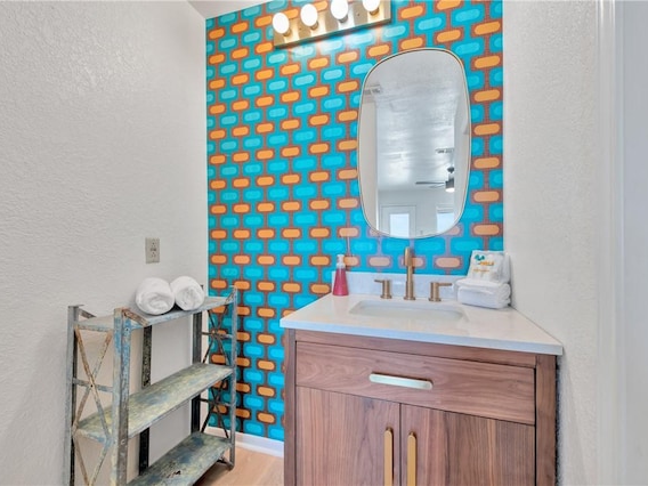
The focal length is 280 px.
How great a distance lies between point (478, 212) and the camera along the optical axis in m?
1.19

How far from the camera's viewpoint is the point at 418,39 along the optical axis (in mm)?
1251

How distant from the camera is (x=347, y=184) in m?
1.37

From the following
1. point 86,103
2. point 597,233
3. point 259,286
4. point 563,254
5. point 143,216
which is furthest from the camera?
point 259,286

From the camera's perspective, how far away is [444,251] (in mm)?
1230

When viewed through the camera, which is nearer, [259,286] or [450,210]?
[450,210]

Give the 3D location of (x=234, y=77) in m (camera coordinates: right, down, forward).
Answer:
(-0.49, -0.92, 1.58)

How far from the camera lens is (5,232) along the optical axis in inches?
33.5

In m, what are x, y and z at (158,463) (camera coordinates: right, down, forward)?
(-0.70, 0.94, 1.24)

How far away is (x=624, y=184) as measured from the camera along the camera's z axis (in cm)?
43

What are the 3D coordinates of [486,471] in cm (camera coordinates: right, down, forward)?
(43, 60, 73)

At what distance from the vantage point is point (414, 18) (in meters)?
1.25

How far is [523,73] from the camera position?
2.93 ft

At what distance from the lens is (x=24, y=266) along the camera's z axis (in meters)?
0.89

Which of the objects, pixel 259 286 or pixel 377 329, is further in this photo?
pixel 259 286

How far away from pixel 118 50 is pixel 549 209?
5.40ft

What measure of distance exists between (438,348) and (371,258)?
1.99 ft

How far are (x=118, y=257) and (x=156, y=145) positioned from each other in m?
0.54

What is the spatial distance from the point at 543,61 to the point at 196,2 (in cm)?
167

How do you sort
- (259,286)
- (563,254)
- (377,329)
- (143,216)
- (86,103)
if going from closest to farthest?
(563,254), (377,329), (86,103), (143,216), (259,286)

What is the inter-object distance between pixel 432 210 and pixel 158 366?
1.46 m

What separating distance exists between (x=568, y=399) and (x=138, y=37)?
1.96 metres
